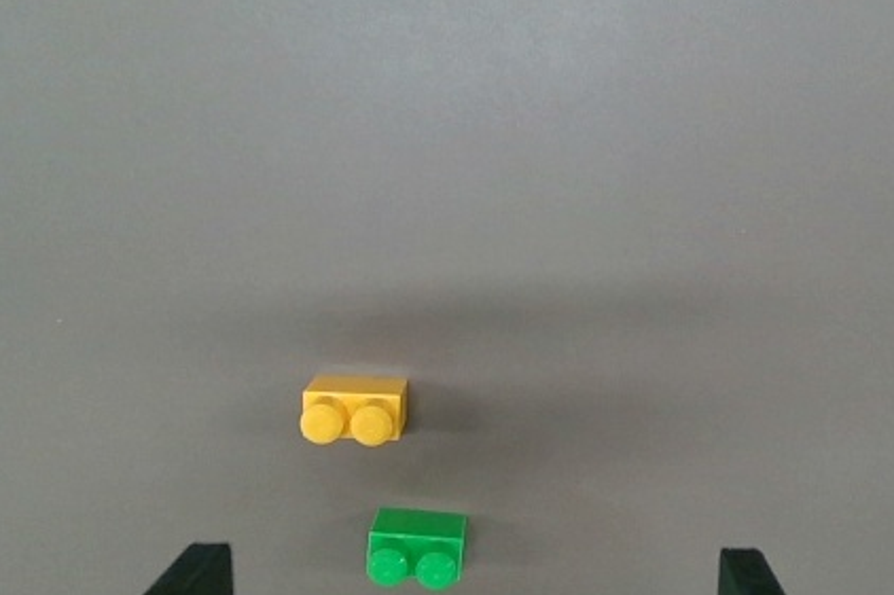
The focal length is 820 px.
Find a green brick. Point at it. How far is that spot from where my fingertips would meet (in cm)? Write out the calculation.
Where the fingertips would meet: at (480, 565), depth ≈ 16.4 cm
Green brick: at (416, 547), depth ≈ 53.7 cm
Forward = object depth - fingertip depth = 53.7 - 16.4 = 37.3 cm
Right of the fingertips ≈ -6.5 cm
Down from the fingertips ≈ 12.9 cm
Distance = √(forward² + right² + down²) = √(37.3² + (-6.5)² + 12.9²) = 40.0 cm
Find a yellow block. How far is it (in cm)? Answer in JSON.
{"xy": [359, 407], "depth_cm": 52.4}
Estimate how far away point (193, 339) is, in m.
0.557
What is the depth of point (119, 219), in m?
0.543
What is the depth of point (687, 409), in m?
0.577
